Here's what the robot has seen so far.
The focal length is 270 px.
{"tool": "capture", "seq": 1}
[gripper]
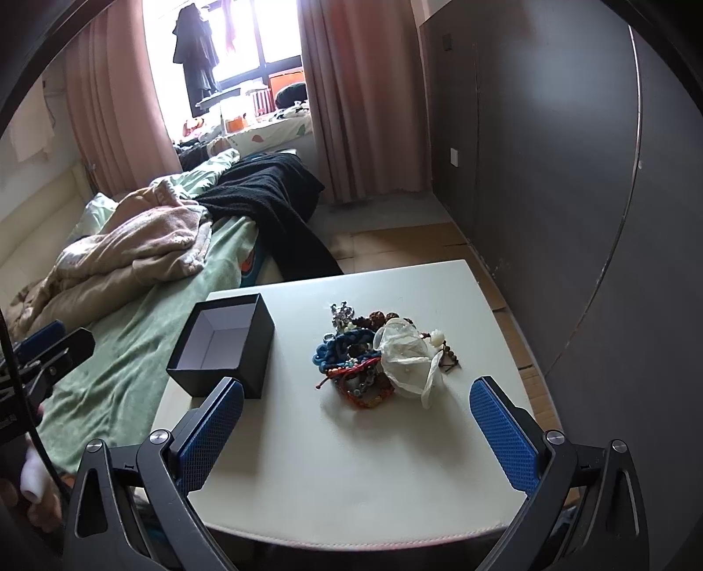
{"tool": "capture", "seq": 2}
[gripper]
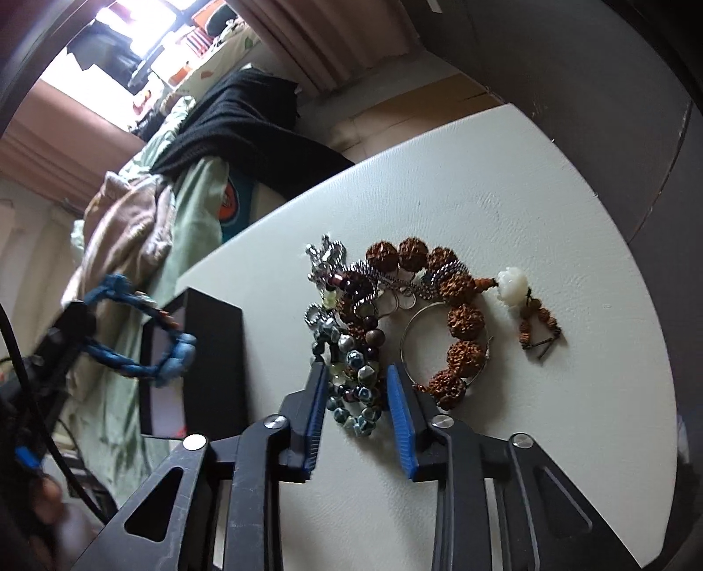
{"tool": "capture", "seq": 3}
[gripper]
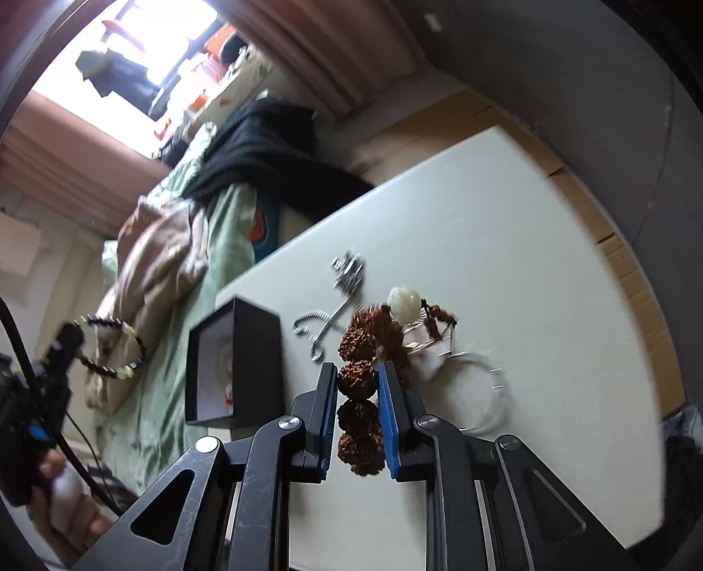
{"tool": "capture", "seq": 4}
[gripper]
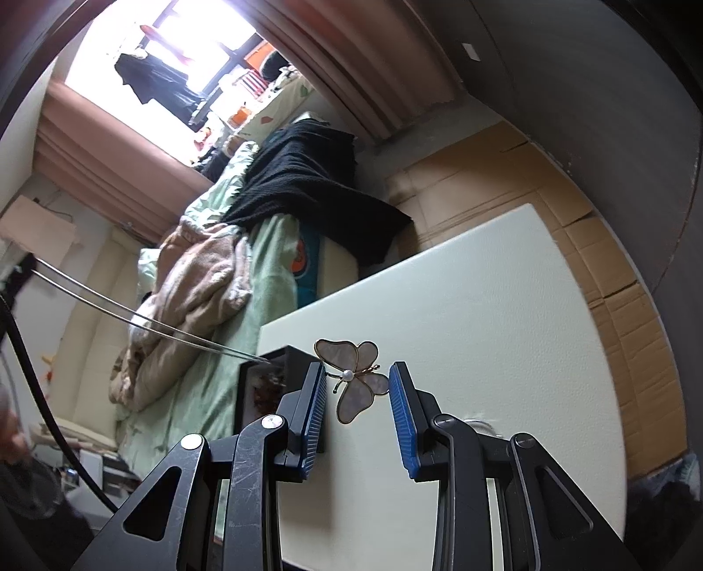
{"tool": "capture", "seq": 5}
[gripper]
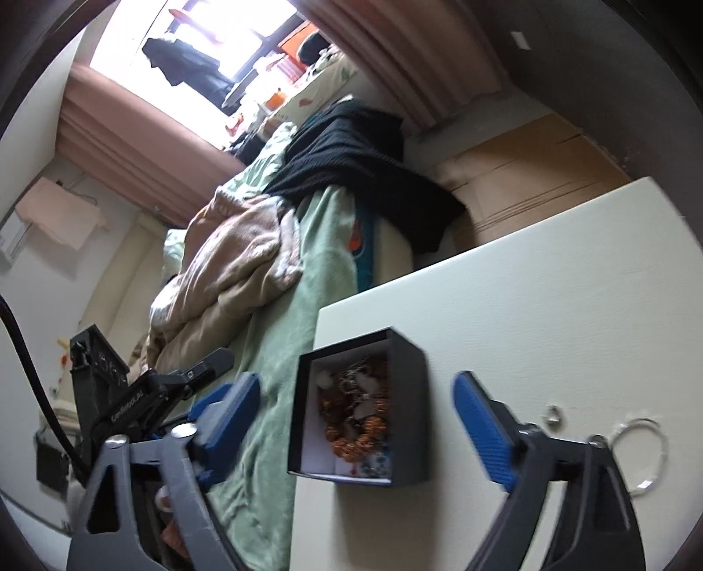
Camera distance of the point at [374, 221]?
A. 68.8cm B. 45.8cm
A. 68.8cm
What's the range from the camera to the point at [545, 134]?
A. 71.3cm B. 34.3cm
A. 71.3cm
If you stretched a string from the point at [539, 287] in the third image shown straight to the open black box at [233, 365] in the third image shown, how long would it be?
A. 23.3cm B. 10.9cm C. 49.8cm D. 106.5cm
A. 23.3cm
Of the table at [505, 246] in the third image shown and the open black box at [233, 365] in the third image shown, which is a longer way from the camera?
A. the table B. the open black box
B. the open black box
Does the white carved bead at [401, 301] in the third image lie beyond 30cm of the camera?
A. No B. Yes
A. No
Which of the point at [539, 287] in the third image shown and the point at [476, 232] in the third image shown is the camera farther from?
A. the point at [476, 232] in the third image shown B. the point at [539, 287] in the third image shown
A. the point at [476, 232] in the third image shown
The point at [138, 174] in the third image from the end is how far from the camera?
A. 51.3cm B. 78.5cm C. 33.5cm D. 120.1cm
D. 120.1cm
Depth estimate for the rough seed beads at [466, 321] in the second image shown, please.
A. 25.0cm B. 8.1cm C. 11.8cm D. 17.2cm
C. 11.8cm
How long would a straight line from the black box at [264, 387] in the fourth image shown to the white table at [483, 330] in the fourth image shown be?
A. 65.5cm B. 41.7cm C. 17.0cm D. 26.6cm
D. 26.6cm
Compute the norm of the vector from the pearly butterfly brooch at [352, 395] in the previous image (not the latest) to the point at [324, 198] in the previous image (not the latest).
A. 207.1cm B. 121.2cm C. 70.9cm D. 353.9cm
C. 70.9cm
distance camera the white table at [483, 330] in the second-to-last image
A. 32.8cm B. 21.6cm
B. 21.6cm
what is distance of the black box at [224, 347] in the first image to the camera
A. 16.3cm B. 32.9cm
B. 32.9cm
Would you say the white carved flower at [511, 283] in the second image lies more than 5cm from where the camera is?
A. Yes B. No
A. Yes
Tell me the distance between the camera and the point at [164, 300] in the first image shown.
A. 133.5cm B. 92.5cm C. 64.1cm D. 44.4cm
D. 44.4cm
